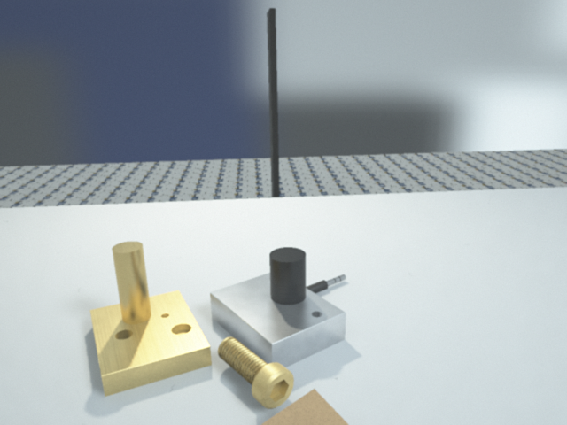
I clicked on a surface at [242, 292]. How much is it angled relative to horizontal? 0°.
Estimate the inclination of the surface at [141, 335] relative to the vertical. 90°.
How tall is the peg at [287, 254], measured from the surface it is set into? 0.04 m.
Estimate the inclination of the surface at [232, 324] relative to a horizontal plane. 90°.
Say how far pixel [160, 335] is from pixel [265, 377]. 0.12 m.
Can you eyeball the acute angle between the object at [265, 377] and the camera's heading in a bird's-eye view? 39°.
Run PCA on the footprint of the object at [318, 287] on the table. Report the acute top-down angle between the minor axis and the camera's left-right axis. 53°.
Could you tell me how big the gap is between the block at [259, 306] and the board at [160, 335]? 0.02 m.
